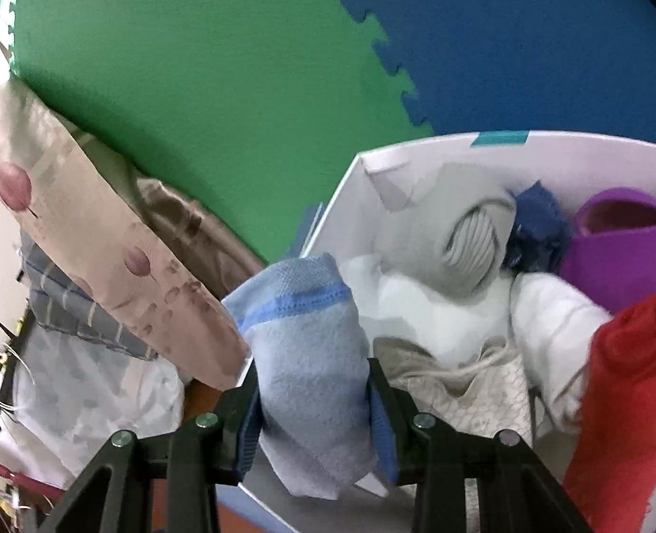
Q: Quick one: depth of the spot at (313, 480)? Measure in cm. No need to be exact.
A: 9 centimetres.
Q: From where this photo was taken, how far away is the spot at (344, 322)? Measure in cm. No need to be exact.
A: 9 centimetres.
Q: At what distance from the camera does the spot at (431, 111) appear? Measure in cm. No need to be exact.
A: 29 centimetres.
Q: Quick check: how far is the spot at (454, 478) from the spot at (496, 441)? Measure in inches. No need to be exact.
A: 1 inch.
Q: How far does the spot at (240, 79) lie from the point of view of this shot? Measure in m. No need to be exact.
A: 0.33 metres.
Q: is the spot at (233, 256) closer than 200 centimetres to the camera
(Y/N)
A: Y.
